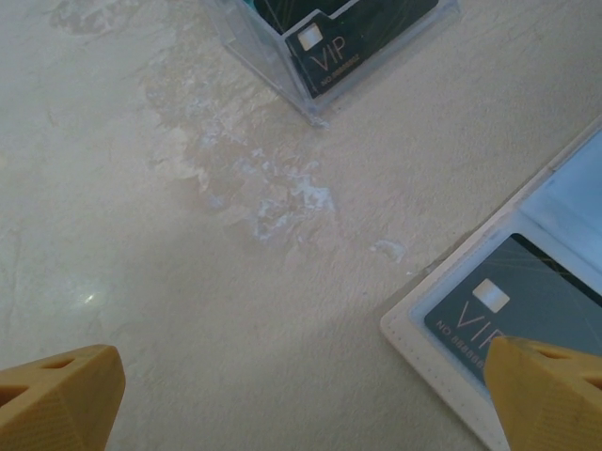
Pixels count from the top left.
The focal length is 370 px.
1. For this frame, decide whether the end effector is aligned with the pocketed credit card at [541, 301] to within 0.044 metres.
No
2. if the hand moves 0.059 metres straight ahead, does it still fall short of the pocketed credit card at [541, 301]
No
